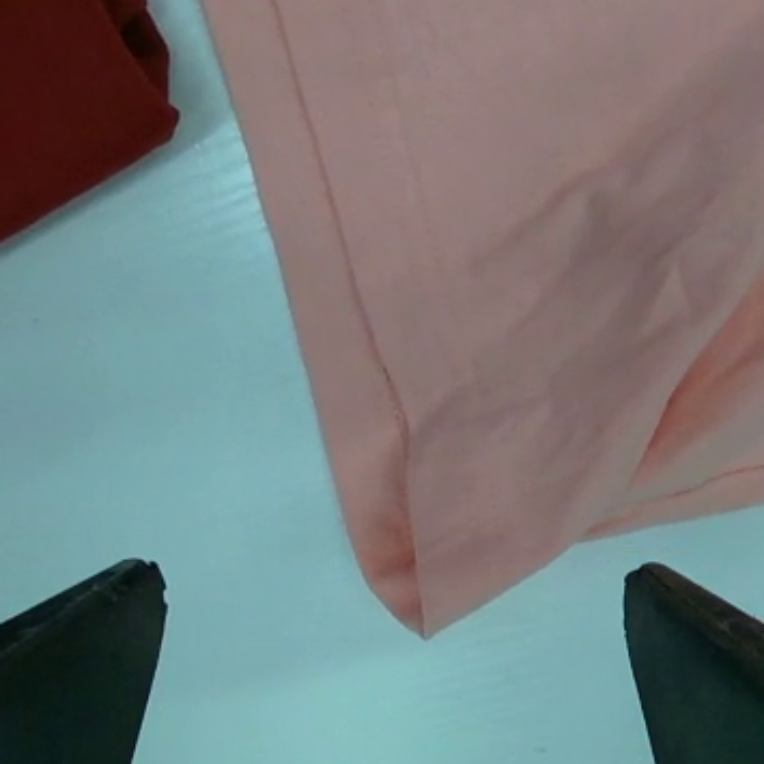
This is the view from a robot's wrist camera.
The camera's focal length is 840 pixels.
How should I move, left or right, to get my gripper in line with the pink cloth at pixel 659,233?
Right for the pink cloth at pixel 659,233.
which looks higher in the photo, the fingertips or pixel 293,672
In the photo, the fingertips appear higher than pixel 293,672.
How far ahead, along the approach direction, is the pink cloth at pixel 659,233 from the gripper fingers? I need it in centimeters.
The pink cloth at pixel 659,233: 11.0 cm.
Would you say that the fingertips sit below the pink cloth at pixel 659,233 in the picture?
Yes.
